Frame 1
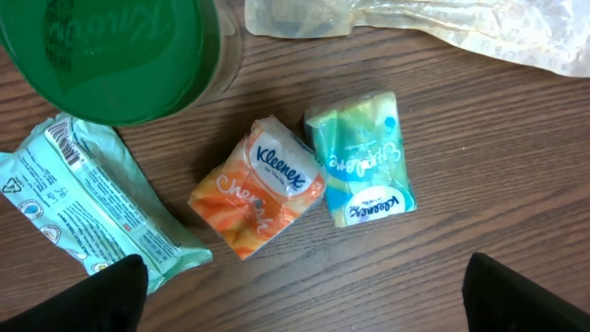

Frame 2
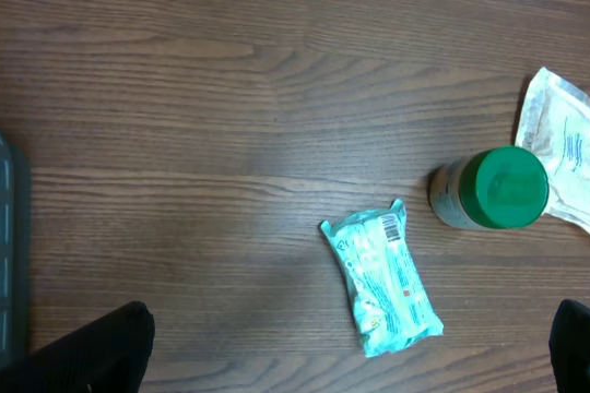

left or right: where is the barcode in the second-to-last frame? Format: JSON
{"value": "left"}
